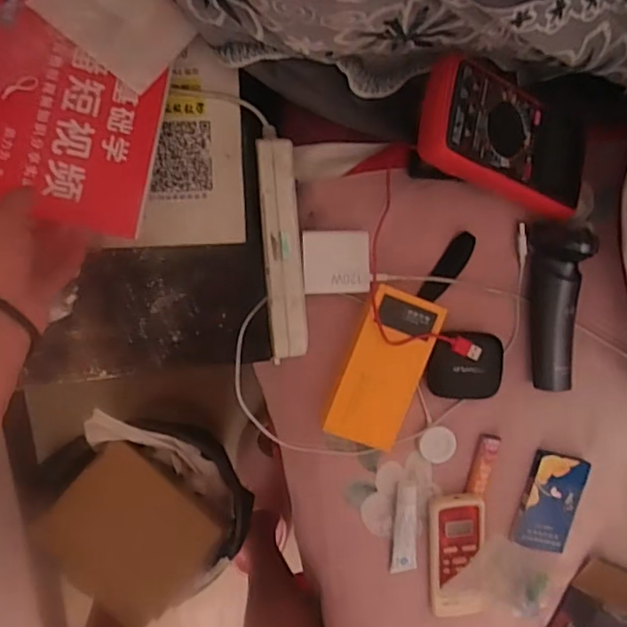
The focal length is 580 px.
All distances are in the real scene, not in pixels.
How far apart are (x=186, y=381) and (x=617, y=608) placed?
0.708 m

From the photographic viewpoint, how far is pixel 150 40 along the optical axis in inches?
18.63

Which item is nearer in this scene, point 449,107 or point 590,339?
point 449,107

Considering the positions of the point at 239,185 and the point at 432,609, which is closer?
the point at 239,185

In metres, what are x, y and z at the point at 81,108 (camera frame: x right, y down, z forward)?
(-0.184, -0.162, 0.462)

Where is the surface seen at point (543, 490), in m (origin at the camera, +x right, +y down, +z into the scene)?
(0.233, 0.179, 0.588)

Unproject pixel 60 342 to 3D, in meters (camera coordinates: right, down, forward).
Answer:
(-0.229, 0.026, 0.529)

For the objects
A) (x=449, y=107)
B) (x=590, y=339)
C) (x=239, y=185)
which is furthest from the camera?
(x=590, y=339)

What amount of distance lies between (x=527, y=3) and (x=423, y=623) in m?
0.566

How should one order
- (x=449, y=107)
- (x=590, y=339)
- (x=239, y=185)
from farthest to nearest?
(x=590, y=339) > (x=239, y=185) > (x=449, y=107)

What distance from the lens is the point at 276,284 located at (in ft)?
1.634

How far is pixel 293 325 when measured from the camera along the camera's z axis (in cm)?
49.8

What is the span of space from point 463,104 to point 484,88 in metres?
0.029

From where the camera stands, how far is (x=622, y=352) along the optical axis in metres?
0.586

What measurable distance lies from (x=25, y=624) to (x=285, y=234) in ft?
2.126

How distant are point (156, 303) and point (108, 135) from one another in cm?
15.4

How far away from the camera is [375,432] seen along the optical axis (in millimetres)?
541

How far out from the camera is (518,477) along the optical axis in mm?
596

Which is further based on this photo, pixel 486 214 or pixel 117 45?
pixel 486 214

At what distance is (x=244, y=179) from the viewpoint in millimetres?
524

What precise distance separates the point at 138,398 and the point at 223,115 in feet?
2.093

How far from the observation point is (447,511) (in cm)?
58.0

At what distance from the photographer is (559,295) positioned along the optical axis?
552 mm
